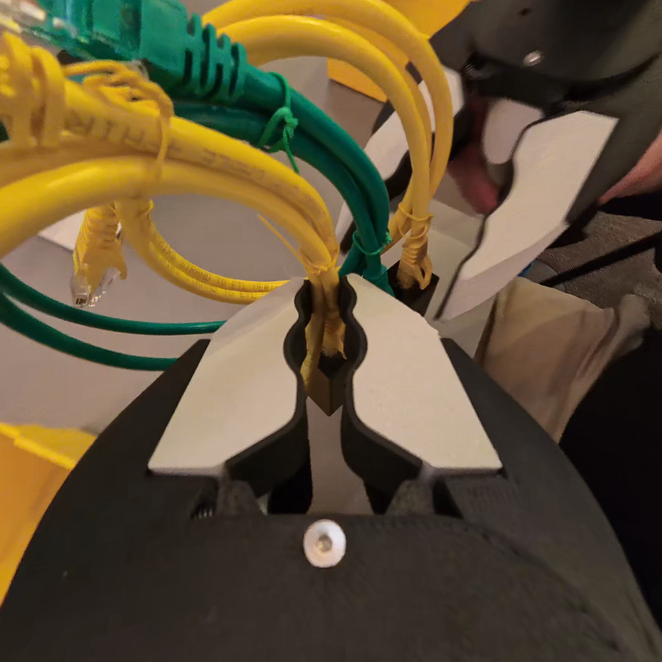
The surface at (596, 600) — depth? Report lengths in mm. 50
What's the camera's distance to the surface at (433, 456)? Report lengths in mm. 66
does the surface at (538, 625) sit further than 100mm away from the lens No
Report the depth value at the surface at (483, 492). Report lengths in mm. 62
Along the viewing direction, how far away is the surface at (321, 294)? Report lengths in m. 0.122
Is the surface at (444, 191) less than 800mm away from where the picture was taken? Yes
